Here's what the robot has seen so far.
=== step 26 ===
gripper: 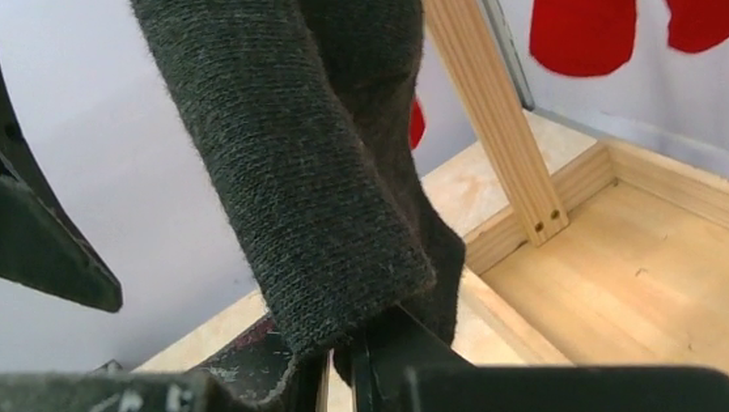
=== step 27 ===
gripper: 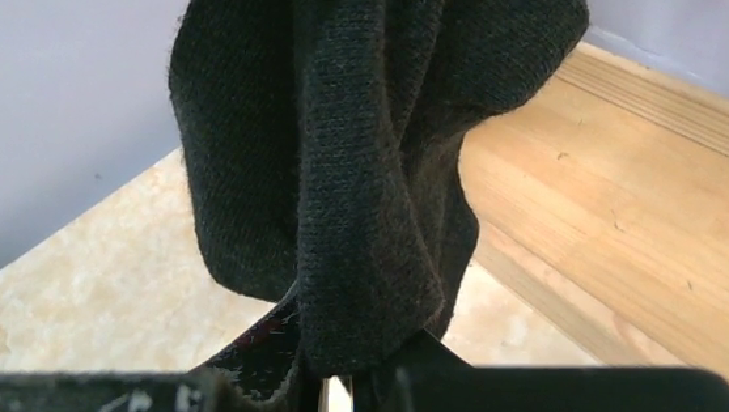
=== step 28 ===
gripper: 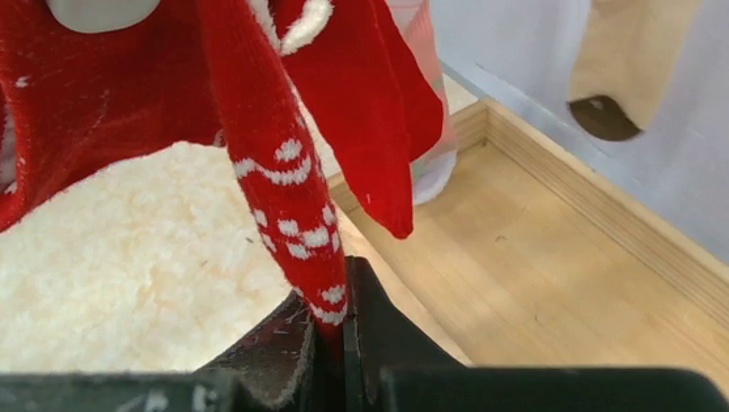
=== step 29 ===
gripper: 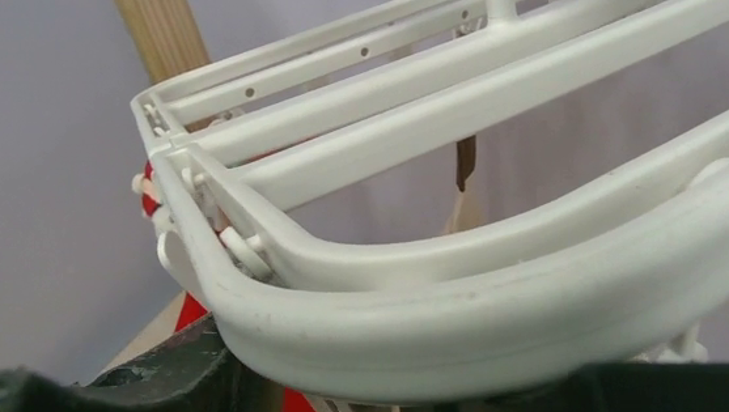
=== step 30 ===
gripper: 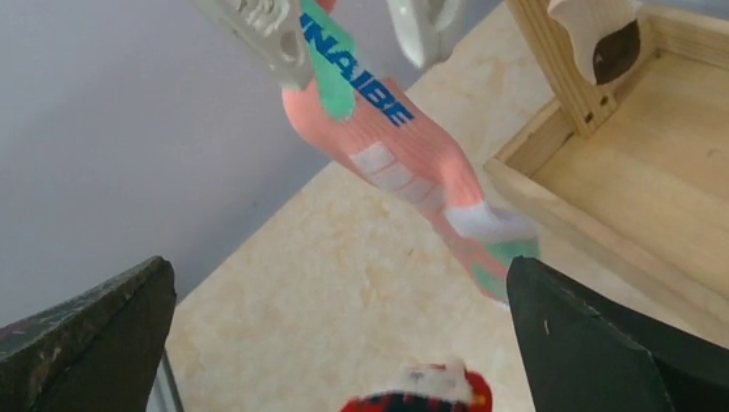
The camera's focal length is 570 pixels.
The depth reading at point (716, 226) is 46 cm.
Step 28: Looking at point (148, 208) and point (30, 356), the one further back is point (148, 208).
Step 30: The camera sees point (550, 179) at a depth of 56 cm.
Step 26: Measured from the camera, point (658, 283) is 51 cm away.
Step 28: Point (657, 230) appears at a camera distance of 50 cm.
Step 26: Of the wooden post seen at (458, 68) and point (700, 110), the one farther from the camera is point (700, 110).
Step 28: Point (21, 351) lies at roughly 53 cm from the camera.
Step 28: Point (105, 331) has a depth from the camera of 54 cm.
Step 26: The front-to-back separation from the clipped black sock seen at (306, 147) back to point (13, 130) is 14 cm.
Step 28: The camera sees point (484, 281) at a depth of 53 cm.
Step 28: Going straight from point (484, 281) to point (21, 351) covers 44 cm.
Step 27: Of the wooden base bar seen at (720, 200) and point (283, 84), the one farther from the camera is the wooden base bar seen at (720, 200).
